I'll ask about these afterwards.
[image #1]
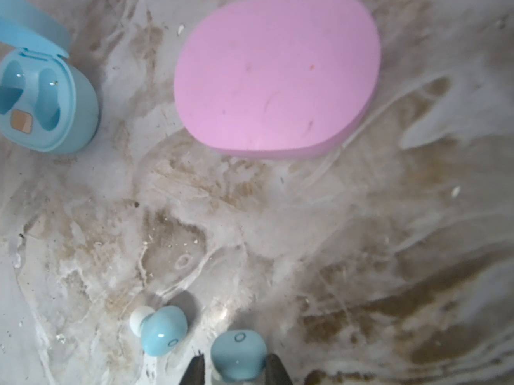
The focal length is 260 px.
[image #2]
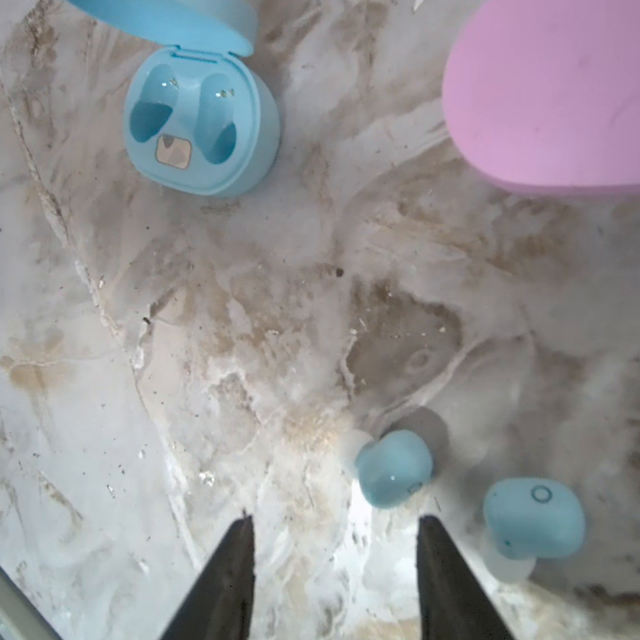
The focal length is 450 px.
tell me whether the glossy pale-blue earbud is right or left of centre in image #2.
Right.

